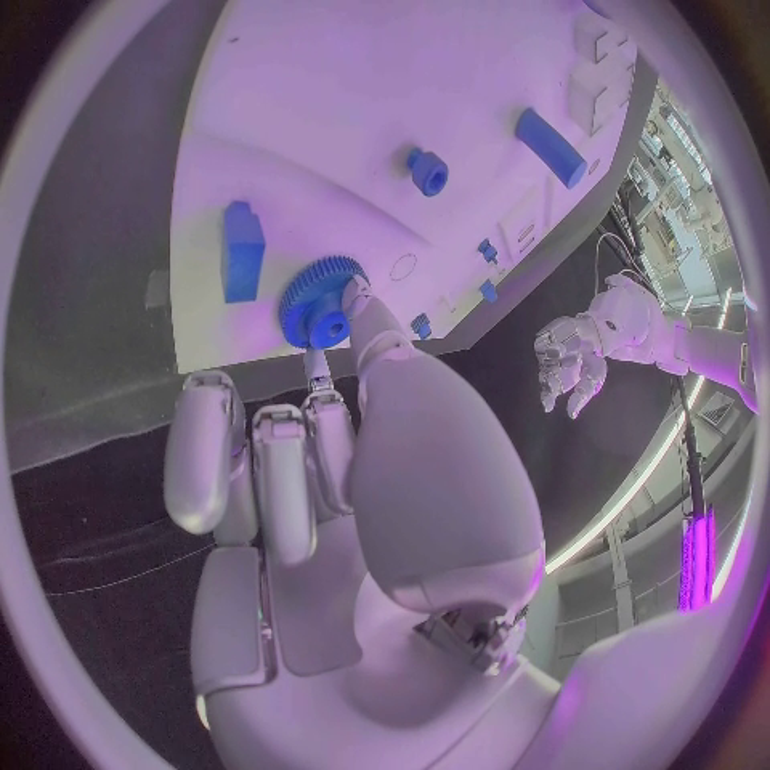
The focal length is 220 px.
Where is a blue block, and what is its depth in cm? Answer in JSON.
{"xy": [244, 252], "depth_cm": 5.5}
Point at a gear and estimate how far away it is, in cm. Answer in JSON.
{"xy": [320, 303], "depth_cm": 11.5}
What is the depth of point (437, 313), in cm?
27.1
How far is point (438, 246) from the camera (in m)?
0.149
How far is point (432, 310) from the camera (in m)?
0.253
